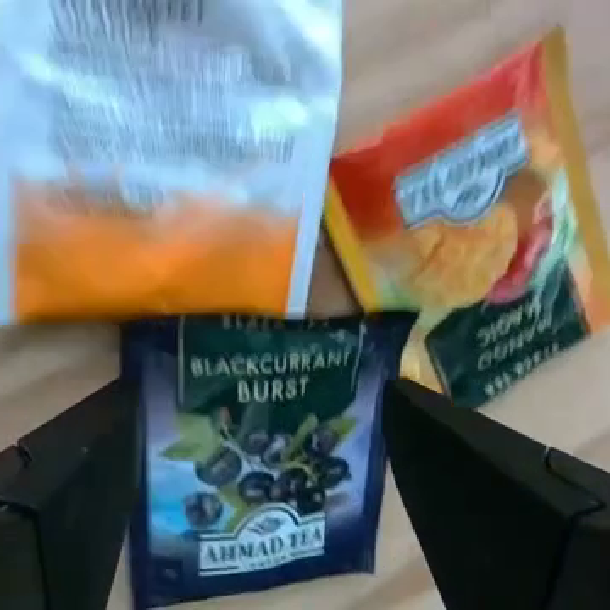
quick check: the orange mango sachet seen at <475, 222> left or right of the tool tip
right
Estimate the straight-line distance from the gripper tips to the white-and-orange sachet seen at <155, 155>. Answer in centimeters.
5.3
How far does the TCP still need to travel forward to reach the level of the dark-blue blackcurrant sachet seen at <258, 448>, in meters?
0.011
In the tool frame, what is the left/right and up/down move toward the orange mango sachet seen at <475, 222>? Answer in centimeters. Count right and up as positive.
(4.7, 3.1)
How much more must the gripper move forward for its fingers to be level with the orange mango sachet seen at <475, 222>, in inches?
1.1
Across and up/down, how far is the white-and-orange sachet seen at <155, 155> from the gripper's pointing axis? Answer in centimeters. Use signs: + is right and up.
(-2.3, 4.7)
